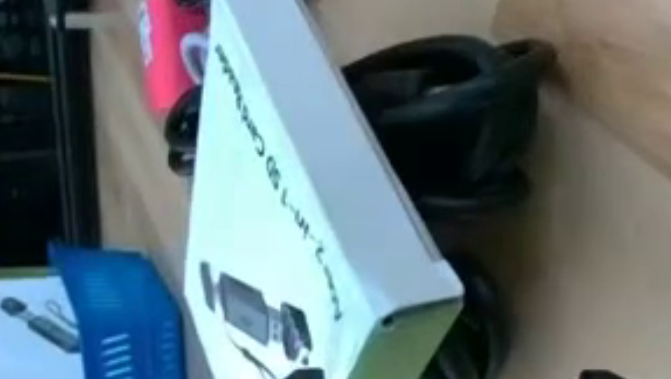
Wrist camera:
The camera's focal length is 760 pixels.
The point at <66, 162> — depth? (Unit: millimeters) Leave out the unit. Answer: 645
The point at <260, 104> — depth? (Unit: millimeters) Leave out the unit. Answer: 134
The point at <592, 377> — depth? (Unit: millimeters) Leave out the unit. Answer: 98
